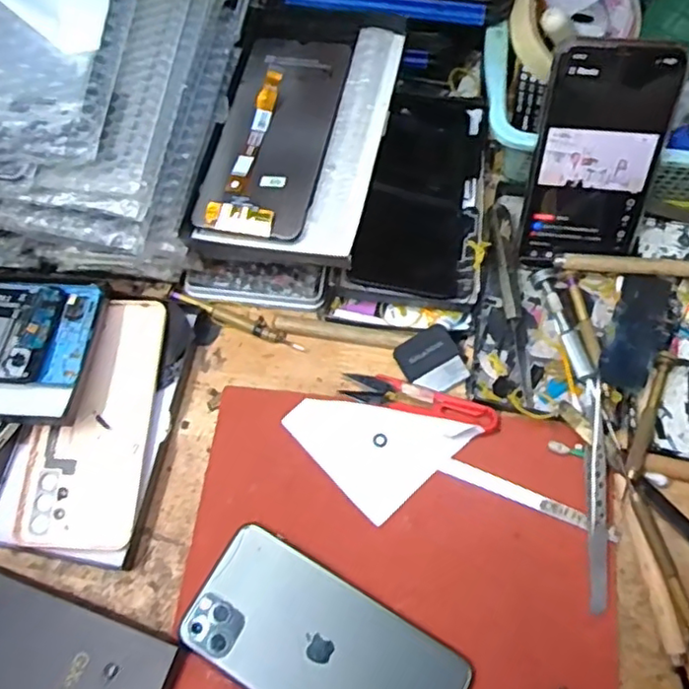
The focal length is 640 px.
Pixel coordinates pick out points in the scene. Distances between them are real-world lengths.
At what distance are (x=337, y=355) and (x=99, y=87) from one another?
0.214 m

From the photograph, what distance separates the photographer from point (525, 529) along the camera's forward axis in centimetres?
38.0

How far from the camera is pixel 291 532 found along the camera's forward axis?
38.4 cm

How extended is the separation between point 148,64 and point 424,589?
1.119 ft

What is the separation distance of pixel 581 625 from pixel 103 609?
0.894 ft

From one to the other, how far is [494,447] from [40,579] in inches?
11.39

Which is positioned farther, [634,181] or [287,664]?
[634,181]

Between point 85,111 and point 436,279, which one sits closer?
point 85,111

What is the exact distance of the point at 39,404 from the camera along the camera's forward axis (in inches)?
16.45

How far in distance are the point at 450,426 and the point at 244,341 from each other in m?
0.151

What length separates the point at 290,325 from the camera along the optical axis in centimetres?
43.5

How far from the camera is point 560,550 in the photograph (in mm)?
374

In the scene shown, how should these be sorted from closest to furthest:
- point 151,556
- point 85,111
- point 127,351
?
point 85,111, point 151,556, point 127,351

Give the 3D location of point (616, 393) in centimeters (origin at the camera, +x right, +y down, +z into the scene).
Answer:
(17.2, 3.1, 40.4)

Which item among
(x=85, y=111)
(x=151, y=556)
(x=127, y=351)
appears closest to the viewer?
(x=85, y=111)

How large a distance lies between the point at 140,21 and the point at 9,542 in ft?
1.039

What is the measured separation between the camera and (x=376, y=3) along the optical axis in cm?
43.4

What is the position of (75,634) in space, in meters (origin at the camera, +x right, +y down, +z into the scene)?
(-0.150, 0.162, 0.355)

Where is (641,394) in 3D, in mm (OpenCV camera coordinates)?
(186, 31, 399)

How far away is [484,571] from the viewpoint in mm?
373

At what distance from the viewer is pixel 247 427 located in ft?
1.336

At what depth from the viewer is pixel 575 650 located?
356 millimetres

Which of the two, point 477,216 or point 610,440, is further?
point 477,216
